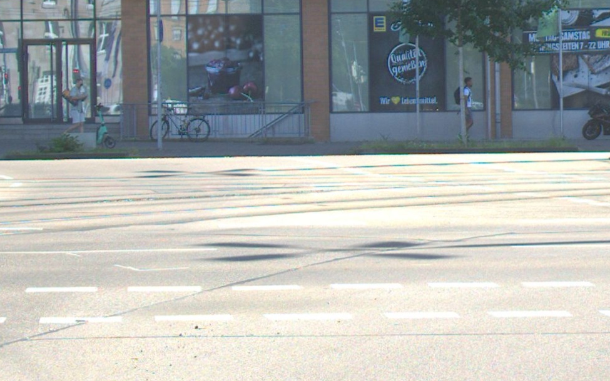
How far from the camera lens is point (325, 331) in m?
12.7

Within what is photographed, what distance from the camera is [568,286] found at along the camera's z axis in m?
15.0

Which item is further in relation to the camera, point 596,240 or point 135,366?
point 596,240

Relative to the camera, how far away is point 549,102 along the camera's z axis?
62.7 meters

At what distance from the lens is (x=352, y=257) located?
17562 mm

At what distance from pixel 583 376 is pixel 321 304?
3.49m

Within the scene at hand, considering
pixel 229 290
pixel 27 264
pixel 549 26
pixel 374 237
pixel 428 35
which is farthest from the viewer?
pixel 428 35

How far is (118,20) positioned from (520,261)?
163ft

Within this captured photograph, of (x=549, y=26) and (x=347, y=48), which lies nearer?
(x=549, y=26)

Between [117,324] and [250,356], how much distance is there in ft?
5.45

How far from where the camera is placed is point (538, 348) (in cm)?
1197

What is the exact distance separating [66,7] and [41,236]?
46.6m

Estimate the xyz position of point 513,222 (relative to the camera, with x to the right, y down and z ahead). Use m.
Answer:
(2.08, 0.31, 21.31)

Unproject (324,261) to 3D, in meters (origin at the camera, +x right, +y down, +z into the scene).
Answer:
(0.16, 0.56, 17.04)

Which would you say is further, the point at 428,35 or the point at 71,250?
the point at 428,35

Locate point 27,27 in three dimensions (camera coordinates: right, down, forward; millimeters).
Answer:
(-8537, -4977, 66298)

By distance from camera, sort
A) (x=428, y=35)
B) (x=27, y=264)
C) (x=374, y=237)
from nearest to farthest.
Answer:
(x=27, y=264)
(x=374, y=237)
(x=428, y=35)

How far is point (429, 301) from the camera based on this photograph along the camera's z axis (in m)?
14.2

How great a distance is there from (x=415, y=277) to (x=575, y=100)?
47486 mm

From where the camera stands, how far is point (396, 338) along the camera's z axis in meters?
12.5

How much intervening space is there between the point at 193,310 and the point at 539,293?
96.2 inches

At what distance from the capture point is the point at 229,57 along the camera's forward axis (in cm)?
6345

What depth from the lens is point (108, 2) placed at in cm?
6584
